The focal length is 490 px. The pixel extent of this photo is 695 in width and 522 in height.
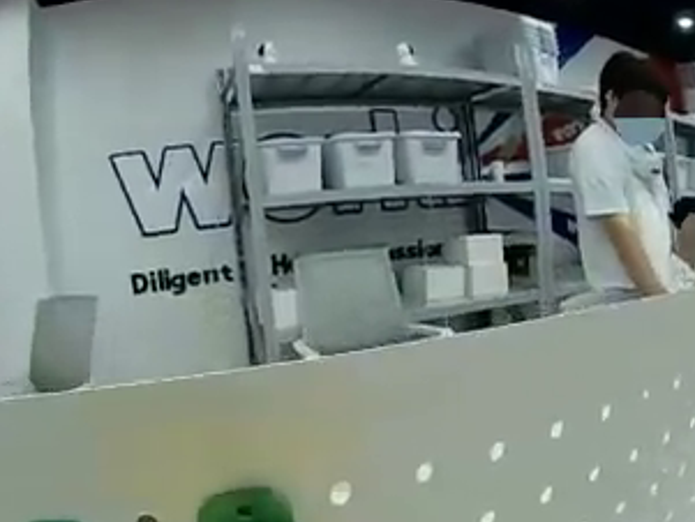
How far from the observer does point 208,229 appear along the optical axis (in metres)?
2.44

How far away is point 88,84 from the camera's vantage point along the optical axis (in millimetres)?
2192

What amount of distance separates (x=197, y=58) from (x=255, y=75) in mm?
696

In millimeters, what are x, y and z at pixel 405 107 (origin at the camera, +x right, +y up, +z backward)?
(370, 918, -2829)

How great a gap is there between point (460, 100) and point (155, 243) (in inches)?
77.21

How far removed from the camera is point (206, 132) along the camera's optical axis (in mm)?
2420

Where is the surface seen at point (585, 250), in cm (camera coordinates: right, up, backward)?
(80.5, 5.5, -150.6)

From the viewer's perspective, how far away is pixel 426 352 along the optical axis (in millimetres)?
126

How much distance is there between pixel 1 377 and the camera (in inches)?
72.27

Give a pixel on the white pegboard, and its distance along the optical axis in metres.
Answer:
(583,446), 0.152 metres

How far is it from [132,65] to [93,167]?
0.60 m

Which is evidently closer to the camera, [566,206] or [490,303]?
[490,303]

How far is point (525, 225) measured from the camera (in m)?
3.05

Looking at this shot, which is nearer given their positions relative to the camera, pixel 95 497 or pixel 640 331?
pixel 95 497

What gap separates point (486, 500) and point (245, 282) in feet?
7.99

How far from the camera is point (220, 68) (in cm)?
243.9

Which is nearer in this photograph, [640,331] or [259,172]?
[640,331]

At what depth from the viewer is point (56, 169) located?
2.15 meters
